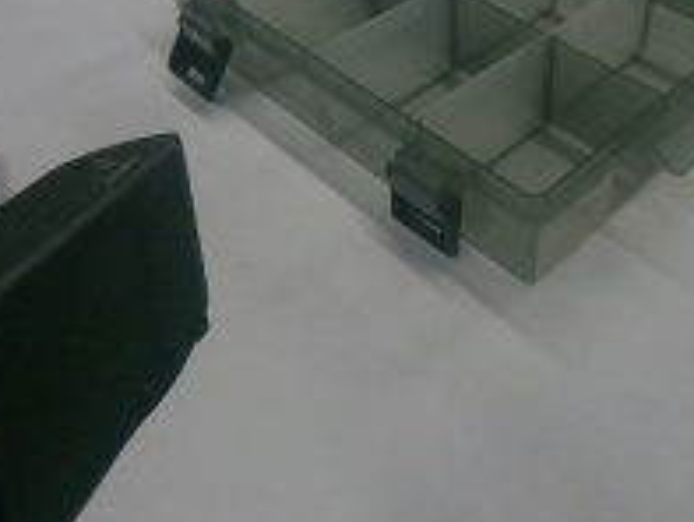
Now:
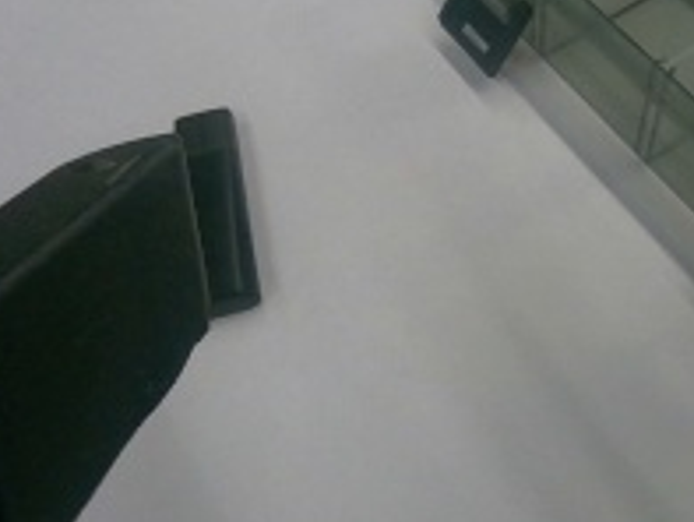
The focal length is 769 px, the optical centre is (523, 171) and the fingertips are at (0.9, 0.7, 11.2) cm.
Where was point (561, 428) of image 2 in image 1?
[256, 325]
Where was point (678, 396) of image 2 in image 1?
[349, 290]
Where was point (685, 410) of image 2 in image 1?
[353, 298]
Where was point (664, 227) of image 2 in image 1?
[345, 185]
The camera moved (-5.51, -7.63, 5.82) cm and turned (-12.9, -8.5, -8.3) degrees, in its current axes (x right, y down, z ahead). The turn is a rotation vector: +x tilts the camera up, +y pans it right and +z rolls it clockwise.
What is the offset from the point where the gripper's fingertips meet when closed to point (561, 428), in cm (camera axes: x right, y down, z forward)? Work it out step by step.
Same point in image 1: (256, 325)
Lens distortion: small
Corrected for the turn = (256, 325) rotated by (12.9, 8.5, 8.3) degrees = (375, 118)
Disparity in y = 118 − 428 = -310 px
Pixels from centre = 118 − 171 = -53 px
Depth = (focal length × move down − pixels from centre × move ahead) / disparity = (769 × (-7.63) − (-53) × 5.82) / (-310) = (-5867.47 − (-308.46)) / (-310) = -5559.01 / (-310) = 17.9 cm
Right of the camera = (x − centre x) × depth / focal length = (561 − 523) × 17.9 / 769 = 0.9 cm
Down from the camera = (y − centre y) × depth / focal length = (428 − 171) × 17.9 / 769 = 6.0 cm
From the fingertips = (right, down, depth) − fingertips = (0.9, 6.0, 17.9) − (0.9, 0.7, 11.2) = (0.0, 5.3, 6.7) cm
Between the fingers? no
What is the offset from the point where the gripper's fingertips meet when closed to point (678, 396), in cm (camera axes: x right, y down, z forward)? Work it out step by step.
Same point in image 1: (349, 290)
Lens distortion: small
Corrected for the turn = (349, 290) rotated by (12.9, 8.5, 8.3) degrees = (464, 98)
Disparity in y = 98 − 396 = -298 px
Pixels from centre = 98 − 171 = -73 px
Depth = (focal length × move down − pixels from centre × move ahead) / disparity = (769 × (-7.63) − (-73) × 5.82) / (-298) = (-5867.47 − (-424.86)) / (-298) = -5442.61 / (-298) = 18.3 cm
Right of the camera = (x − centre x) × depth / focal length = (678 − 523) × 18.3 / 769 = 3.7 cm
Down from the camera = (y − centre y) × depth / focal length = (396 − 171) × 18.3 / 769 = 5.4 cm
From the fingertips = (right, down, depth) − fingertips = (3.7, 5.4, 18.3) − (0.9, 0.7, 11.2) = (2.8, 4.7, 7.1) cm
Between the fingers? no
